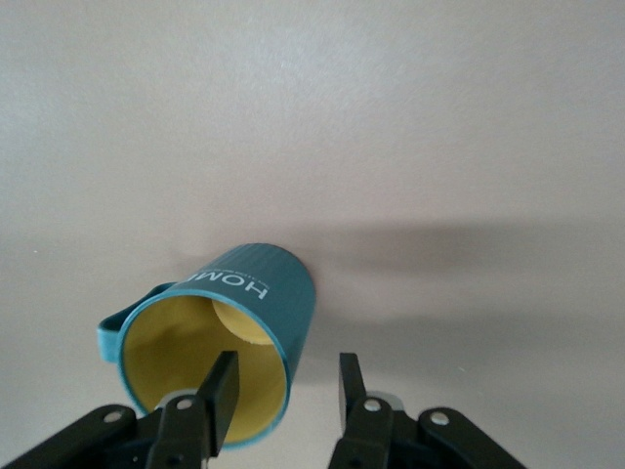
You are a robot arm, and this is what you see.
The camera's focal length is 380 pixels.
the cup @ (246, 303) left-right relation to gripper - Left.
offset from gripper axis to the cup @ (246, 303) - Left: 19 mm; up: 30 mm.
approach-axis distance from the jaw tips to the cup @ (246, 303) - 6 mm.
